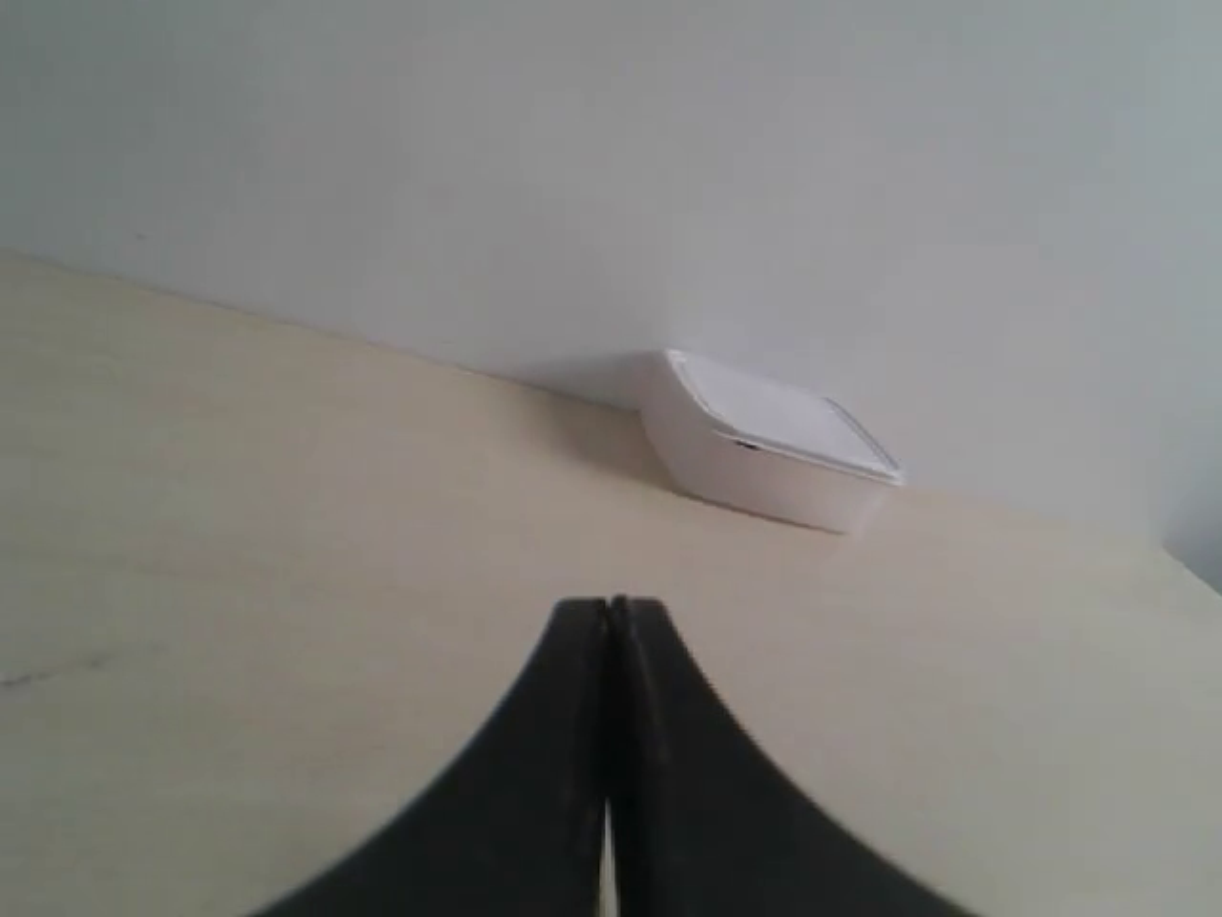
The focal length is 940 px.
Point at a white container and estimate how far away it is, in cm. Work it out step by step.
Position in the image: (766, 447)
Edges: (641, 407), (889, 490)
Apparent span = √((889 - 641)² + (490 - 407)²) = 262 px
Real span ≈ 19.9 cm
Distance from the camera = focal length · real span / apparent span = 940 · 19.9 / 262 = 71.4 cm
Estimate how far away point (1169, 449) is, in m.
0.95
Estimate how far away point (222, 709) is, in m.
0.36
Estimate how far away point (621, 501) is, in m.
0.64
